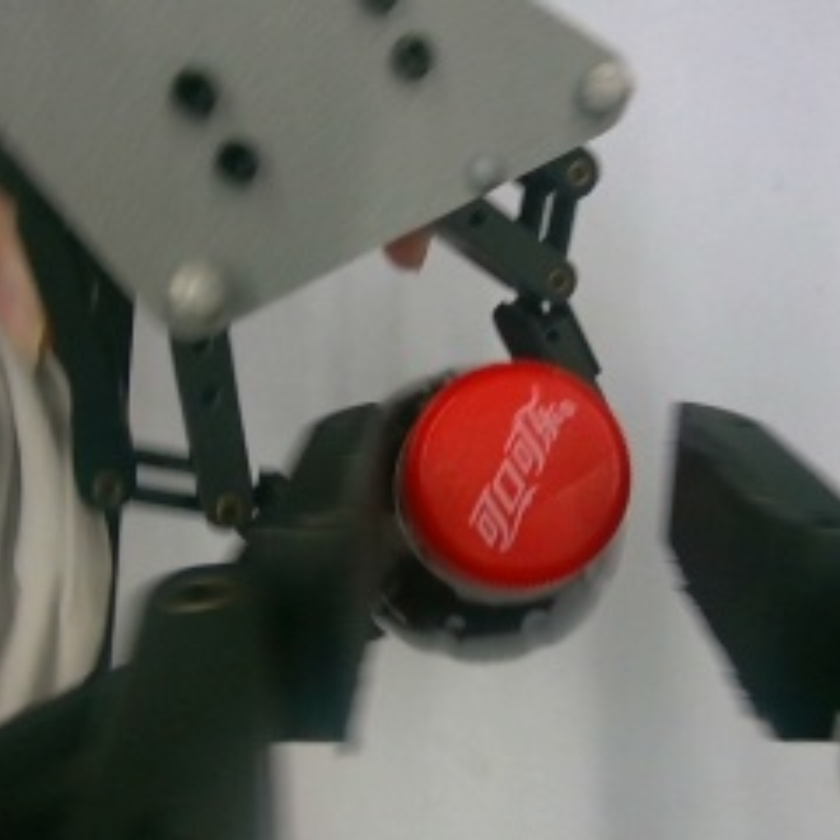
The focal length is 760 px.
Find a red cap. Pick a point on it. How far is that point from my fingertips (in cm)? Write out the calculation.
Where the fingertips would meet: pixel (521, 463), depth: about 11.2 cm
Red cap: pixel (512, 477), depth: about 10.6 cm
Forward = object depth - fingertip depth = 10.6 - 11.2 = -0.6 cm
Right of the fingertips: about -0.2 cm
Down from the fingertips: about 0.2 cm
Distance = sqrt(forward^2 + right^2 + down^2) = sqrt((-0.6)^2 + (-0.2)^2 + 0.2^2) = 0.7 cm
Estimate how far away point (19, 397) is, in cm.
31.9
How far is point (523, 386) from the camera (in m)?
0.106
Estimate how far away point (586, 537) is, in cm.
10.7
